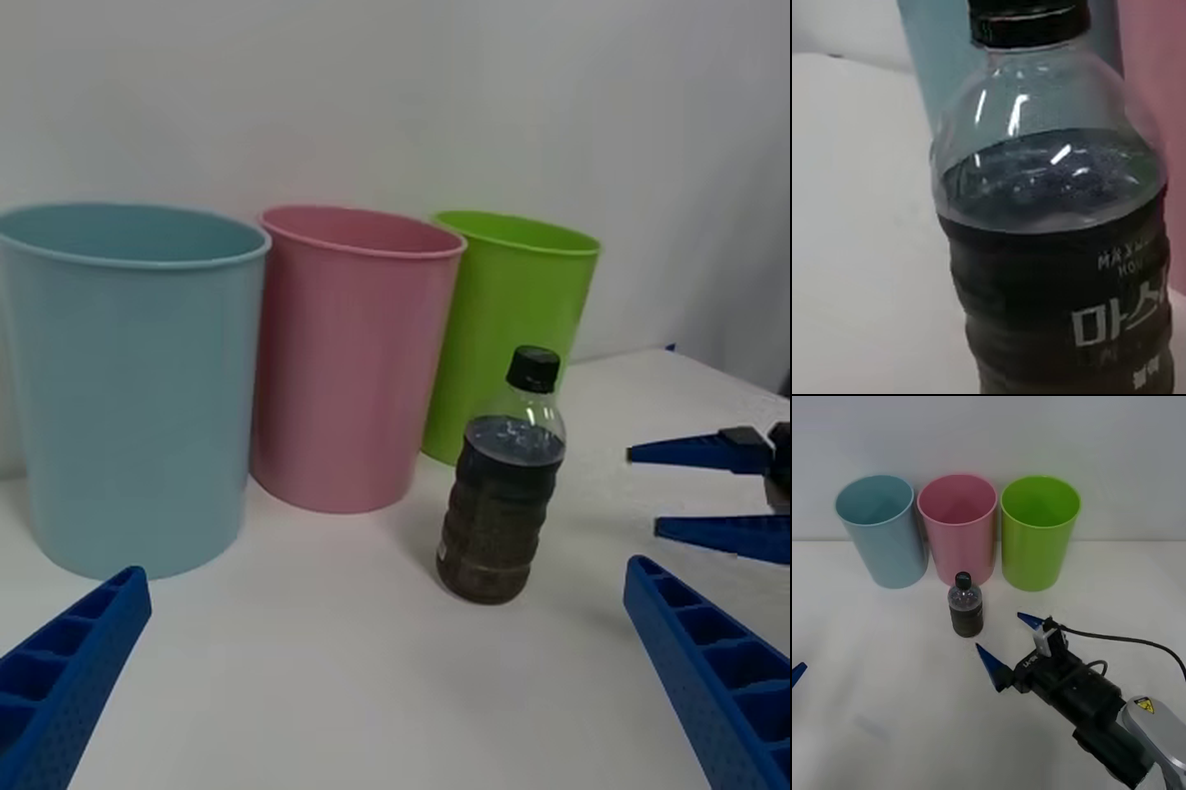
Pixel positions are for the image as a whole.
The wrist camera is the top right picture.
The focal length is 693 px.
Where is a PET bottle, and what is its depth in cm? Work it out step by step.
Position in the image: (1064, 256)
Edges: (949, 251), (1164, 201)
Size in the image = sqrt((1164 - 949)**2 + (251 - 201)**2) = 221 px
Real size ~ 6.2 cm
Distance from the camera = focal length * real size / size in the image = 693 * 6.2 / 221 = 19.4 cm
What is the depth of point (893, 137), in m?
0.570
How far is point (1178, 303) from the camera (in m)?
0.339
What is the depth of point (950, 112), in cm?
18.9
